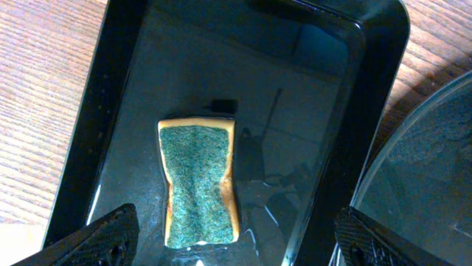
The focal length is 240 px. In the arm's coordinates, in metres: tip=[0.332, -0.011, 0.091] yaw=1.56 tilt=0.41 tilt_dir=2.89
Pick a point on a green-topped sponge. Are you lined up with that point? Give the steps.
Green-topped sponge: at (199, 181)
Going straight down, the gripper lands at: (226, 175)
Gap right in the picture ≈ -0.019 m
Gap up in the picture ≈ -0.004 m
Picture right, in the arm's axes = (cos(yaw), sin(yaw)) = (cos(1.56), sin(1.56)) = (0.011, 1.000)
Picture up, in the arm's axes = (-sin(yaw), cos(yaw)) = (-1.000, 0.011)
Move = gap right × picture right + gap up × picture up = -0.019 × (0.011, 1.000) + (-0.004) × (-1.000, 0.011) = (0.004, -0.019) m
Target = tip + move = (0.332, -0.011) + (0.004, -0.019) = (0.336, -0.030) m
Length of the move = √(0.004² + (-0.019)²) = 0.019 m
Lined up (within 0.02 m)? 0.019 < 0.02, so yes
